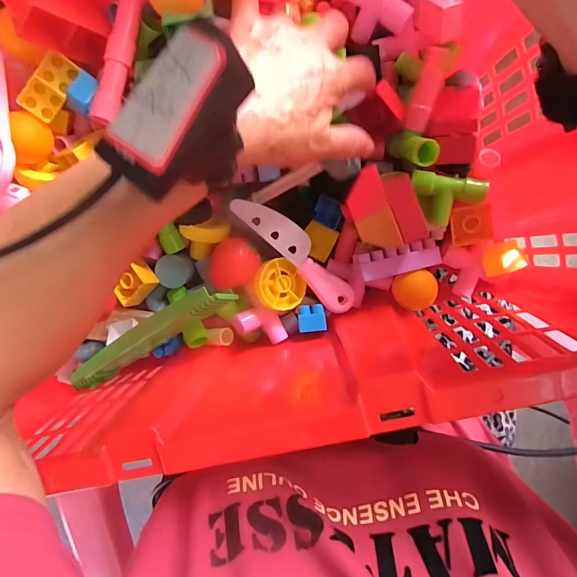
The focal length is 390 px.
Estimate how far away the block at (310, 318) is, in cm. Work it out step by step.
Edge pixels: (297, 318), (326, 318)
True span across the line of sight ≈ 2.5 cm
Span in pixels = 326 - 297 = 29 px
Depth = focal length * true span / span in pixels = 390 * 2.5 / 29 = 33.6 cm
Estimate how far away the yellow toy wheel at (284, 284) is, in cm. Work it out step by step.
Edge pixels: (280, 257), (280, 312)
True span across the line of sight ≈ 4.7 cm
Span in pixels = 312 - 257 = 55 px
Depth = focal length * true span / span in pixels = 390 * 4.7 / 55 = 33.3 cm
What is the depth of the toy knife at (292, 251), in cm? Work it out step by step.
Edge pixels: (239, 199), (350, 309)
True span across the line of sight ≈ 12.9 cm
Span in pixels = sqrt((350 - 239)^2 + (309 - 199)^2) = 156 px
Depth = focal length * true span / span in pixels = 390 * 12.9 / 156 = 32.2 cm
